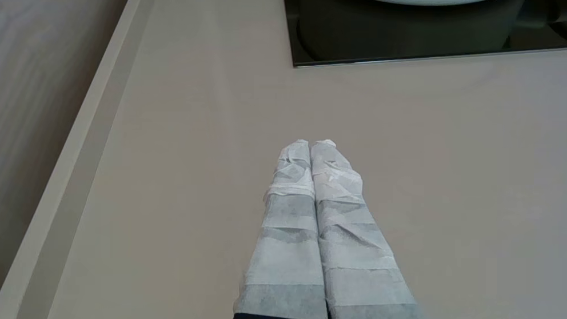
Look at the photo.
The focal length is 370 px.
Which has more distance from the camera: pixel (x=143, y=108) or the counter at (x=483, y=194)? pixel (x=143, y=108)
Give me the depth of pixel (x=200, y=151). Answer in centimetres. 32.3
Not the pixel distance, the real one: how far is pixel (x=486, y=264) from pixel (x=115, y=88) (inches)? 14.0
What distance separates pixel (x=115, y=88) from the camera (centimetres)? 36.9
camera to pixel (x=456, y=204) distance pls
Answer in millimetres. 279
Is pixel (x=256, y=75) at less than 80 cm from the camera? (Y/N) Y
